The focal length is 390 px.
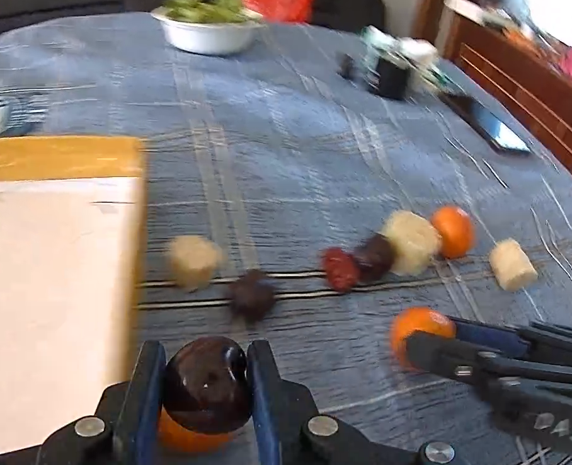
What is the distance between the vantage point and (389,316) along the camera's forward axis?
0.23 metres

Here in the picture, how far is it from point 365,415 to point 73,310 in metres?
0.16

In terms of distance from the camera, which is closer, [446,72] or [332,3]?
[446,72]

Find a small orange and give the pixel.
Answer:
(189, 435)

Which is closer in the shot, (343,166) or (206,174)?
(206,174)

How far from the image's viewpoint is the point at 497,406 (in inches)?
4.72

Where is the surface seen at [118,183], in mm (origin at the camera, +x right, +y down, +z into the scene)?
(-117, -36, 255)

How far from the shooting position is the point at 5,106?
31.4 centimetres

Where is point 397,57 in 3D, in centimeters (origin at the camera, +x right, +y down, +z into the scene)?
(15.9, -23.4, 47.2)

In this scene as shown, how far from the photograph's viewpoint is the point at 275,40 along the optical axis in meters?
0.58

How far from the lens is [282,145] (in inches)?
13.26

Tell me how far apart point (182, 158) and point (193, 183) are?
3.3cm

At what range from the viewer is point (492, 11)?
43.09 inches

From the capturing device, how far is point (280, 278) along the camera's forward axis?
0.23m

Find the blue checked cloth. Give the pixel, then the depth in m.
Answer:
(271, 155), 0.318 m

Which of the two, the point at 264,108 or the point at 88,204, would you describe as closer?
the point at 88,204

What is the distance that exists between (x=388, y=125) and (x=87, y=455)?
0.42 meters

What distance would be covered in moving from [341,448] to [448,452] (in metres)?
0.03

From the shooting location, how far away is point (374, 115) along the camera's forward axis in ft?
1.39
